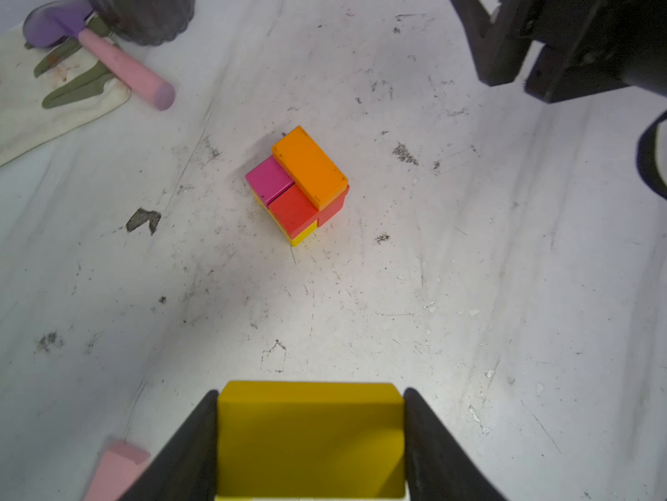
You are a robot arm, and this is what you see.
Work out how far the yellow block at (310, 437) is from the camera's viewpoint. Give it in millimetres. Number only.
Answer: 83
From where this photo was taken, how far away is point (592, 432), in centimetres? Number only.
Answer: 24.2
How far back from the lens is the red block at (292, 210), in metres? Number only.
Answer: 0.216
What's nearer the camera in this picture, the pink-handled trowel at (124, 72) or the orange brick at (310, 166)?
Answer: orange brick
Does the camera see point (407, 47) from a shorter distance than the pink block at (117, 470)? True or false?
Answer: False
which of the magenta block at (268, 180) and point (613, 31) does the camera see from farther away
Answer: magenta block at (268, 180)
